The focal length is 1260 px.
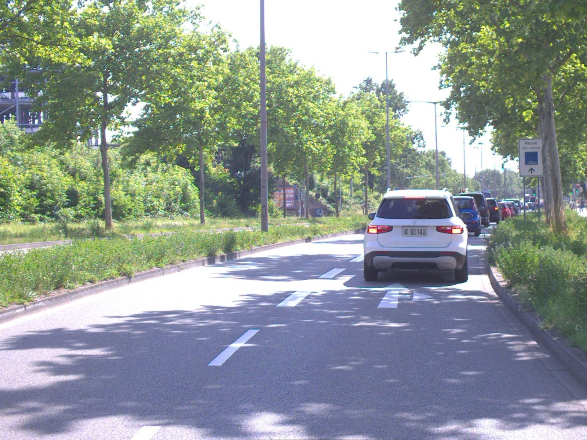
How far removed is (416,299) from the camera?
18788mm

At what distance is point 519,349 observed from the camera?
42.1 ft

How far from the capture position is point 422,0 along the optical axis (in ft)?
110

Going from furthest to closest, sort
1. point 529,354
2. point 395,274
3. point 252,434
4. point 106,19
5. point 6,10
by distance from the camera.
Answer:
1. point 106,19
2. point 6,10
3. point 395,274
4. point 529,354
5. point 252,434

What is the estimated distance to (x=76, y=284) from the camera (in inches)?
704

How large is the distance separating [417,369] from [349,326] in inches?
151

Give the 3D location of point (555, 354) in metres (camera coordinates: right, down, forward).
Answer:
(2.57, 1.31, 12.31)

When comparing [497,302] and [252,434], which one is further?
[497,302]

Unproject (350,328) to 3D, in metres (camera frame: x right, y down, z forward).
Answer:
(0.66, 1.25, 14.57)

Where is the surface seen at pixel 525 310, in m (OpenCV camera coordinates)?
(2.91, 1.12, 15.74)

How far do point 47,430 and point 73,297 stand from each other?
366 inches

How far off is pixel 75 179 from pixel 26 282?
6351 centimetres

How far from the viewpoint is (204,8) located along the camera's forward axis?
174 ft

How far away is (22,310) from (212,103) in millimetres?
38071

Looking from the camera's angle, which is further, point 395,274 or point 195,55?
point 195,55

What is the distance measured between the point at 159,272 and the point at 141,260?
0.96 metres

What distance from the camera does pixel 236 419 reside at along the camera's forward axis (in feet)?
28.8

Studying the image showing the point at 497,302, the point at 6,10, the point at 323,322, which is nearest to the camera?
the point at 323,322

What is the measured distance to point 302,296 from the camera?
19.2 metres

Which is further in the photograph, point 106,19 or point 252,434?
point 106,19

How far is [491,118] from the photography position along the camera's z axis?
200ft

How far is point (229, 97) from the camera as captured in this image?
64.2m

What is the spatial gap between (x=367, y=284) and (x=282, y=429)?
13719 millimetres
